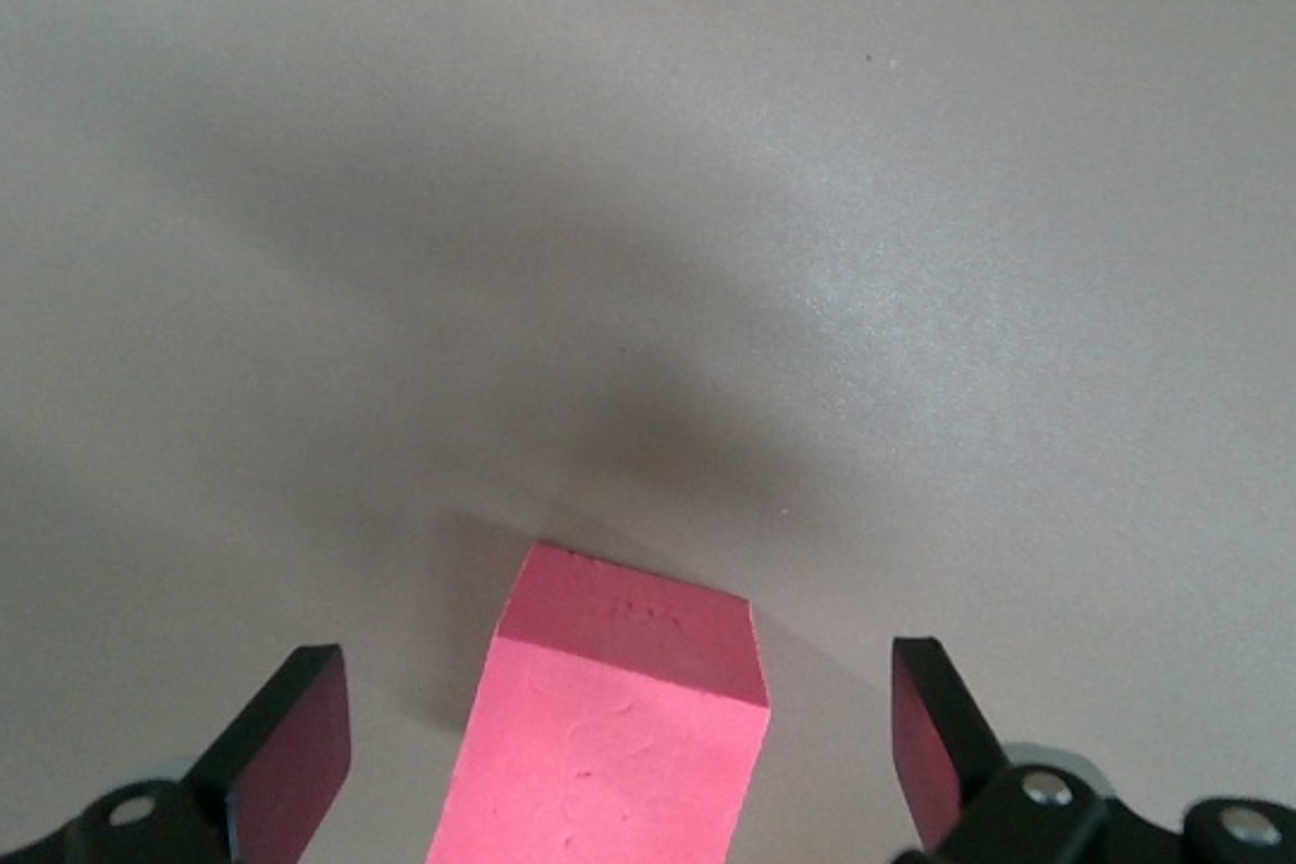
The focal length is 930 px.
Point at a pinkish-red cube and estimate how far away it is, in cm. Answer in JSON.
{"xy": [605, 748], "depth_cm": 19.2}
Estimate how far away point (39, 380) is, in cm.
24.4
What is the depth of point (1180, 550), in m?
0.246
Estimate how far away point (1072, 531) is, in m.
0.246
